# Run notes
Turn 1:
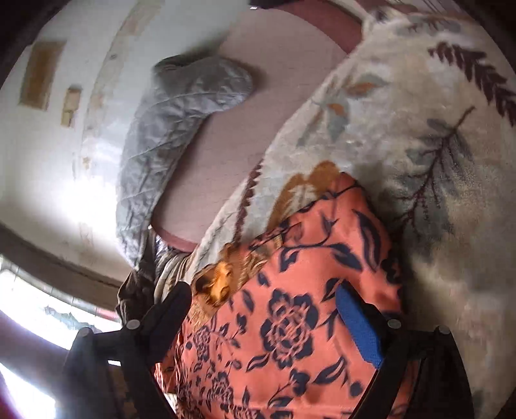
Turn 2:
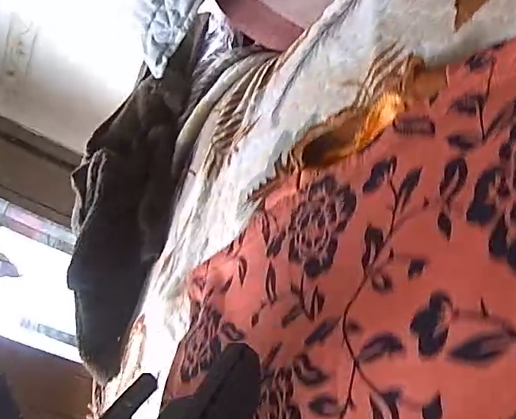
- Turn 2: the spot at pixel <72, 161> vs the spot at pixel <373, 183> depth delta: 1178 millimeters
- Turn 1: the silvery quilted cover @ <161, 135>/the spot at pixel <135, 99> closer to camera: The silvery quilted cover @ <161, 135>
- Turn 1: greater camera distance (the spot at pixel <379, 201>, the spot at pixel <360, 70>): The spot at pixel <360, 70>
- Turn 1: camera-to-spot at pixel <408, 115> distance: 121 millimeters
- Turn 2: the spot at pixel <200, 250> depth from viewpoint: 589 millimeters
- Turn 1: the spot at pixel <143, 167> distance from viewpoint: 354 millimeters
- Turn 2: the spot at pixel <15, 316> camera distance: 1228 millimeters
